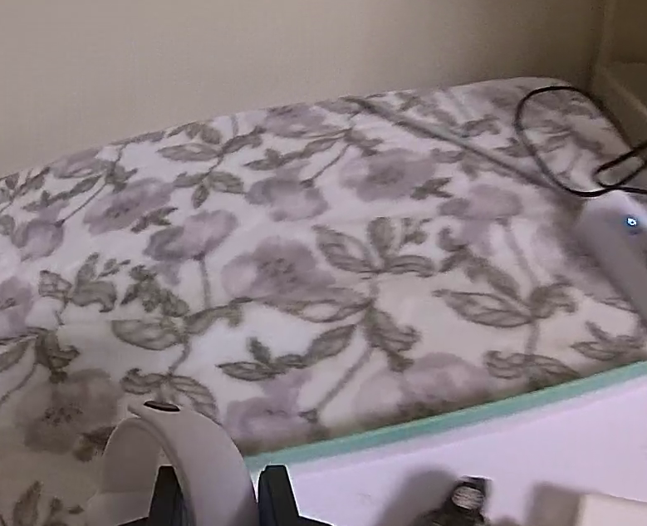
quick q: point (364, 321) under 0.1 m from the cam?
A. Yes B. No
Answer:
B
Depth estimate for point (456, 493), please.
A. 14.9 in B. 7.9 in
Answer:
B
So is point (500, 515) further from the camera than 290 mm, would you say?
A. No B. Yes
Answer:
A
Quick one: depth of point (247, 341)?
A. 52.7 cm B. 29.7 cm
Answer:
B
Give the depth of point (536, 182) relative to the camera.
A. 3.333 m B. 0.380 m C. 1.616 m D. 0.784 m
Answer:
B
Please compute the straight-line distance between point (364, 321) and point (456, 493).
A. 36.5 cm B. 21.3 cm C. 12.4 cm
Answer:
C
